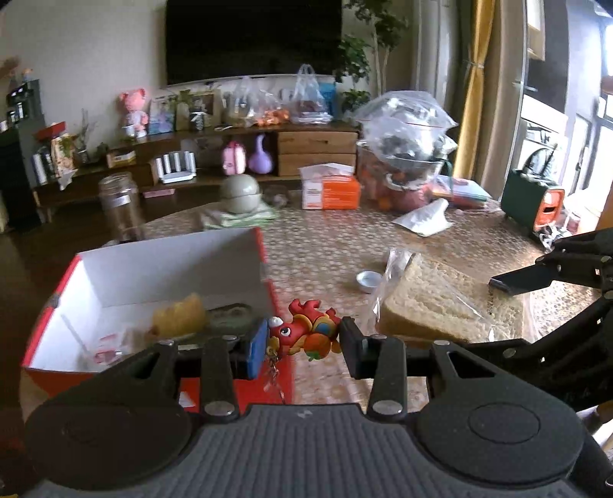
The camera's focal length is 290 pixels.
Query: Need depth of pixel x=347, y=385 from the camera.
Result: 29.9 cm
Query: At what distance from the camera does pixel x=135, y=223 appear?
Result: 42.2 cm
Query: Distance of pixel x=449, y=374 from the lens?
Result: 6.8 cm
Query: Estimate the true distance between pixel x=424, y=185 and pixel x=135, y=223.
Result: 61.9 cm
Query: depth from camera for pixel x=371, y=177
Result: 65.9 cm
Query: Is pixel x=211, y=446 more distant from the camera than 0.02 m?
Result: yes
